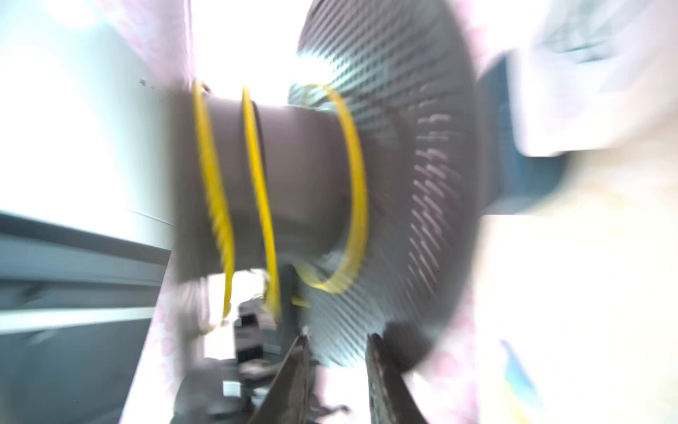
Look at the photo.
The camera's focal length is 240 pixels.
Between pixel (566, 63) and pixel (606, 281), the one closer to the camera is pixel (606, 281).
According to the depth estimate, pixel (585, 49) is twenty-nine centimetres from the camera.
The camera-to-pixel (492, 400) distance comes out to forty-four centimetres.
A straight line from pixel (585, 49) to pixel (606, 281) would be twenty-six centimetres long.
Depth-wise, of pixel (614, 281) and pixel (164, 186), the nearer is pixel (164, 186).
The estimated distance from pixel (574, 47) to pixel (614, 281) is twenty-seven centimetres.
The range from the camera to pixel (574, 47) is thirty centimetres.
